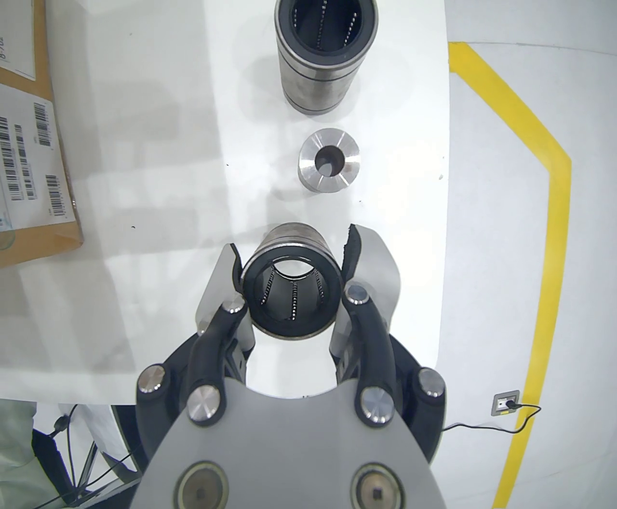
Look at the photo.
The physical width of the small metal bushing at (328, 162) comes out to four centimetres.
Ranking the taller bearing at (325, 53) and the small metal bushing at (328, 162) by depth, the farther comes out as the small metal bushing.
